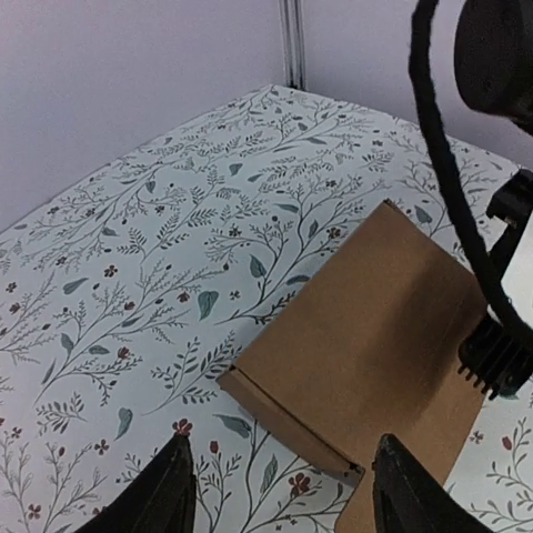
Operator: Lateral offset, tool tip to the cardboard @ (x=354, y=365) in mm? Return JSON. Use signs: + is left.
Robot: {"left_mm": -42}
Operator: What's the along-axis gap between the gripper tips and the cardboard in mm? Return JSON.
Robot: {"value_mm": 108}
